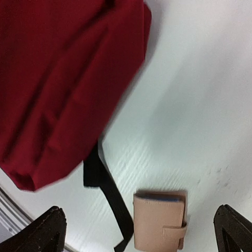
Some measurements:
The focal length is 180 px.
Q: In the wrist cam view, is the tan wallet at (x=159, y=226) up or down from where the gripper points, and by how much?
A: 145 millimetres down
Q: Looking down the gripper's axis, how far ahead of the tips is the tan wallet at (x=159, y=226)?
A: 83 millimetres
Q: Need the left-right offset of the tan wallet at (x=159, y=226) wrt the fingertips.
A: 24 millimetres right
